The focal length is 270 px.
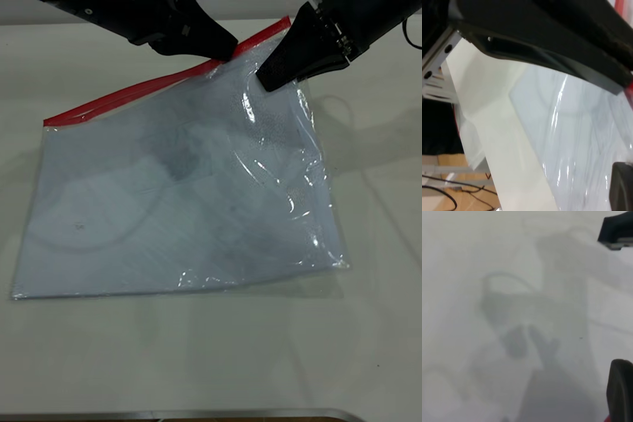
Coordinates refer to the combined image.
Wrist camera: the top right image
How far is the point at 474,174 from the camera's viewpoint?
1.122 metres

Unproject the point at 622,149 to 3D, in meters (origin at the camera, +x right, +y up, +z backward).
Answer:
(0.092, -0.043, -0.259)

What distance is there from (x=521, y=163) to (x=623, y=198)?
288 mm

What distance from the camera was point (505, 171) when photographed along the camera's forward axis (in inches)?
15.57

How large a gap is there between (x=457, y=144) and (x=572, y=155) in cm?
104.6

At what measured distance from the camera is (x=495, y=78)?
447 millimetres

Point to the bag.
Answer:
(585, 132)

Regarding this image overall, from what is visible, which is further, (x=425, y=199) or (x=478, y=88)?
(x=425, y=199)

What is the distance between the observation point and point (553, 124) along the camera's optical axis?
1.084 ft

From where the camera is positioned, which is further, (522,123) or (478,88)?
(478,88)

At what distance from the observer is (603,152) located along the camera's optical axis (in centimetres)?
27.4

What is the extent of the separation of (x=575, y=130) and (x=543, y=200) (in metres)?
0.100

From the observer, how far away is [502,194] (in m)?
0.392

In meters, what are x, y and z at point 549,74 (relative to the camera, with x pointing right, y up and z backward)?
(0.029, 0.041, -0.351)

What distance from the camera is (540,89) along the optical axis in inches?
14.19

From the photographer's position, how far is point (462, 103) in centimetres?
52.8

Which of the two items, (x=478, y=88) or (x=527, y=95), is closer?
(x=527, y=95)

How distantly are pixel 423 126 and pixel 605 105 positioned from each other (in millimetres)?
1033
